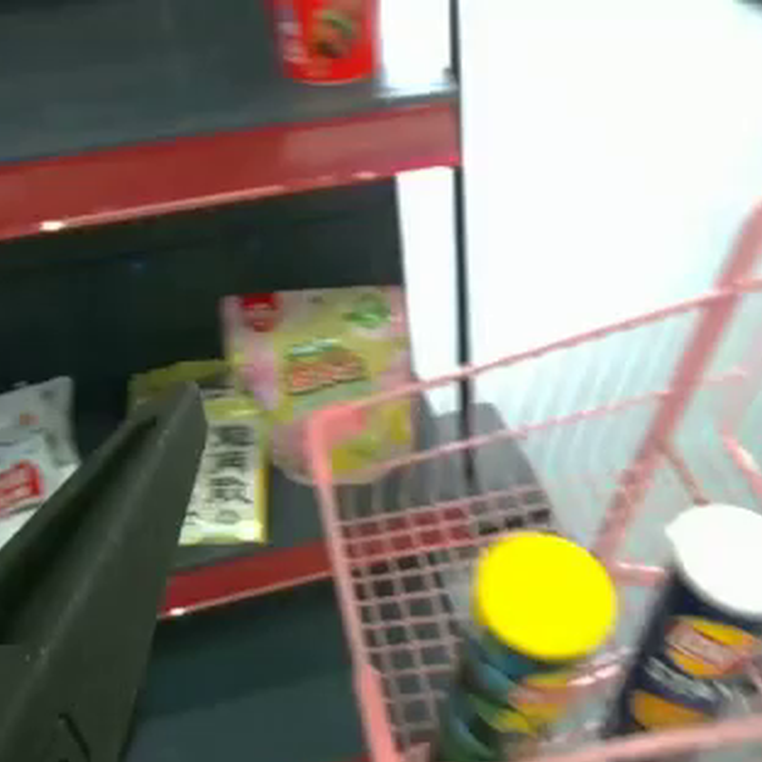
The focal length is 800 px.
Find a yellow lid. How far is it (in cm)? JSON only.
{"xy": [543, 597], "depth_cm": 38.7}
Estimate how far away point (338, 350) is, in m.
0.73
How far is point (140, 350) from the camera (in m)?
0.91
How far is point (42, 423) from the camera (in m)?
0.82
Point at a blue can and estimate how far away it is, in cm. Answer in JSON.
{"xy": [733, 587], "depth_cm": 40.0}
